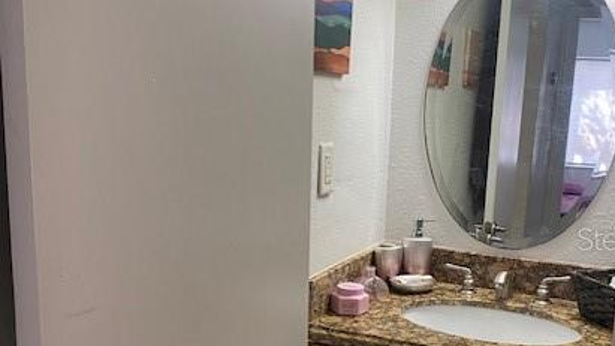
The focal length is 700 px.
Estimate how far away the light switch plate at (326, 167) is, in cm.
174.9
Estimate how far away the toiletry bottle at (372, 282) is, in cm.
193.9
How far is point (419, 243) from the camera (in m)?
2.078
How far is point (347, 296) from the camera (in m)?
1.771
